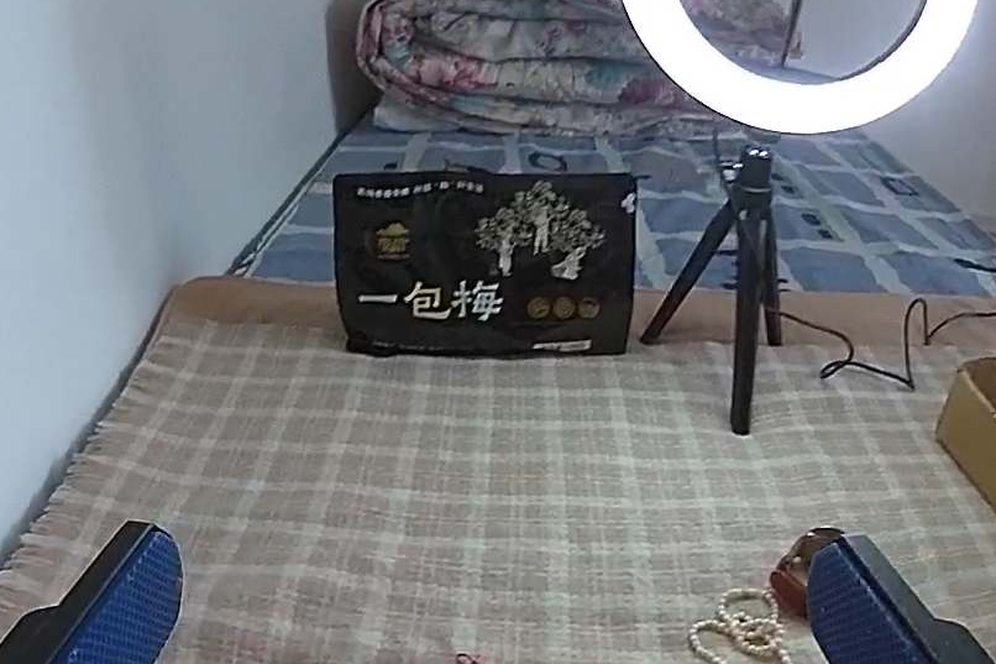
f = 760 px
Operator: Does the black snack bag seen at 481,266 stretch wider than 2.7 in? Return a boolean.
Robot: True
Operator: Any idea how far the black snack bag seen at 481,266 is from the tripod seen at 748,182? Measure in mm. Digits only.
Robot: 211
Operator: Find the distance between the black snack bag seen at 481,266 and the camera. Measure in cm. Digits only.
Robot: 59
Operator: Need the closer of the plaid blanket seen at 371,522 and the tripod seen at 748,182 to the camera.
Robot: plaid blanket
